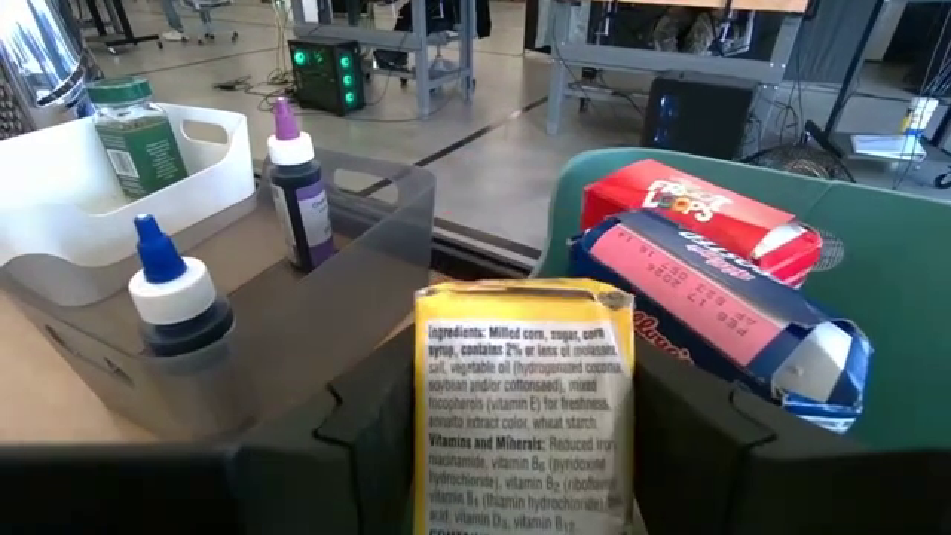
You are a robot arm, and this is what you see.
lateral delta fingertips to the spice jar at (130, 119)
It comes to 29.8 centimetres to the left.

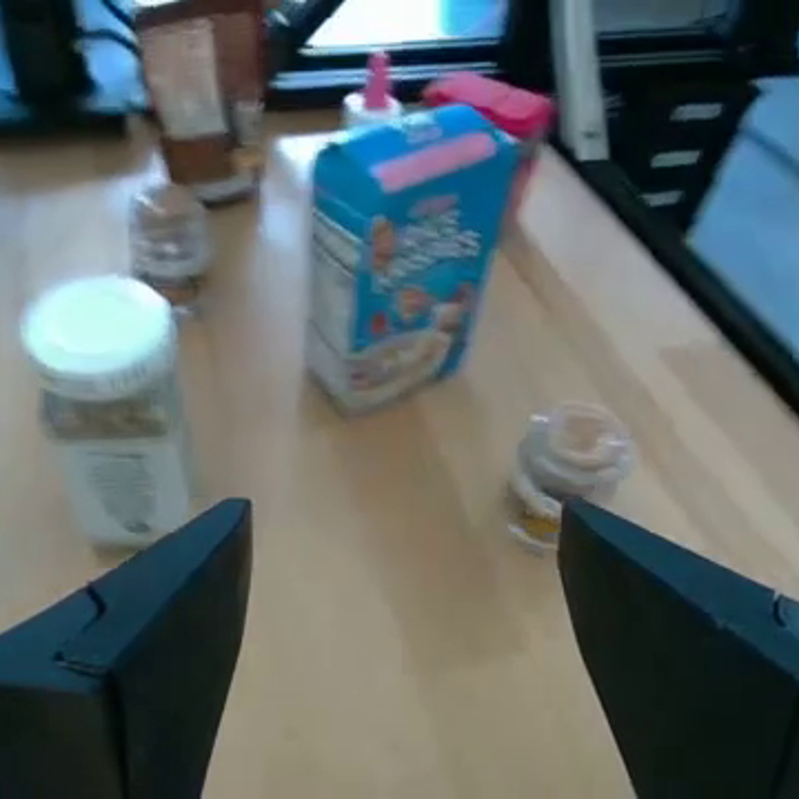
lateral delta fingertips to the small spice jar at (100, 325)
It comes to 8.3 centimetres to the left.

